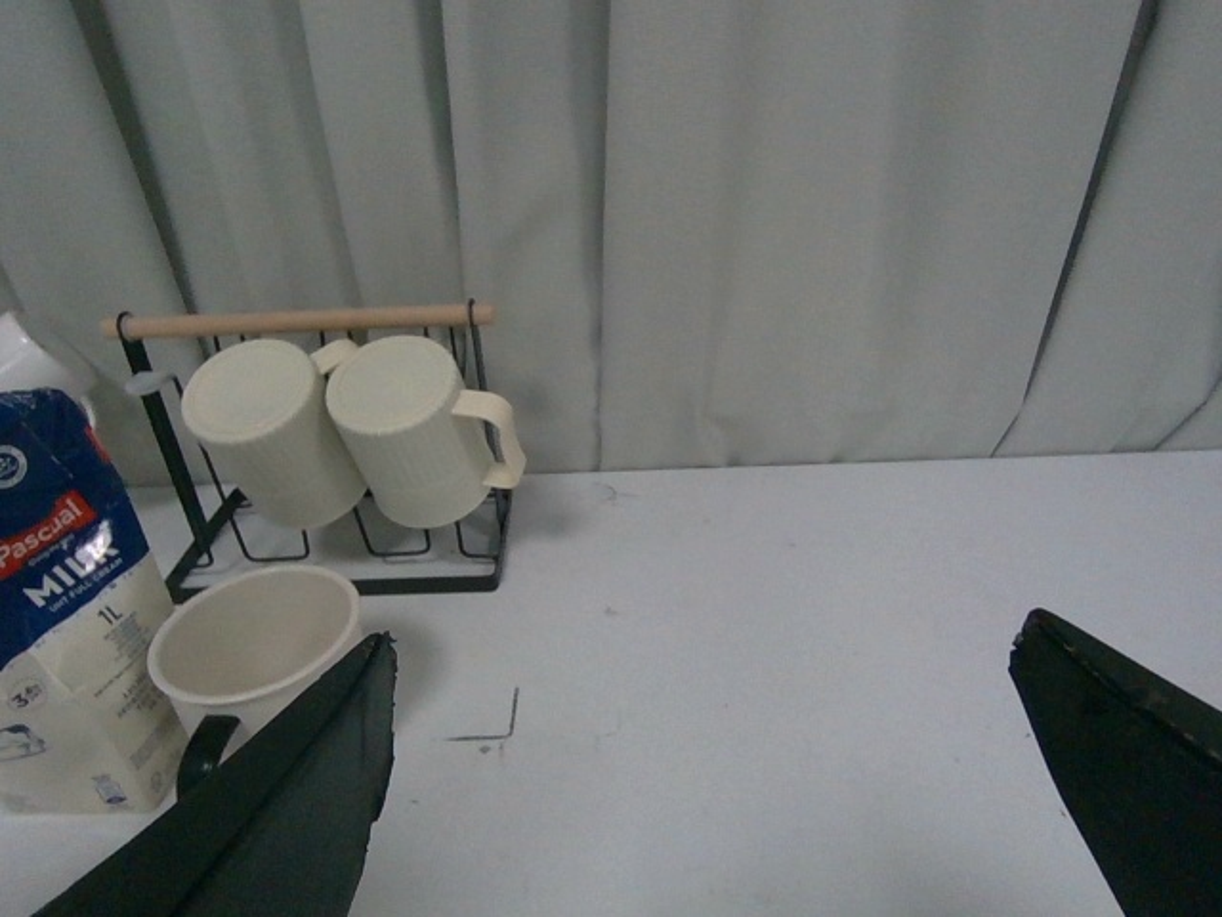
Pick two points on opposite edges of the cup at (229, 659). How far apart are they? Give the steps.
Physical size ≈ 9.3 cm
Endpoints: (174, 706), (331, 572)
Apparent size = √((331 − 174)² + (706 − 572)²) = 206 px
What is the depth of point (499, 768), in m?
0.391
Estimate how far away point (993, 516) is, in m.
0.576
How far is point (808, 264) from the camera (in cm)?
53.0
